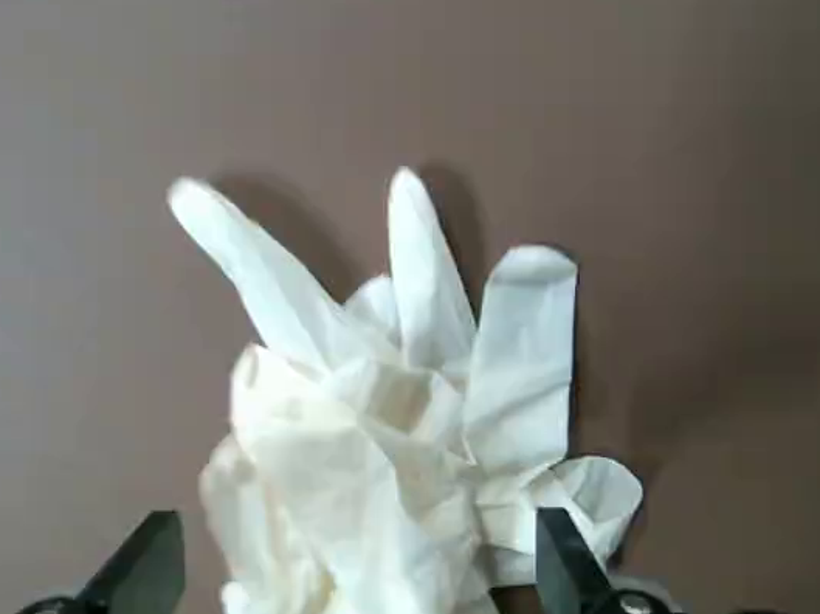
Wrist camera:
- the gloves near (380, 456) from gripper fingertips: 0.016 metres
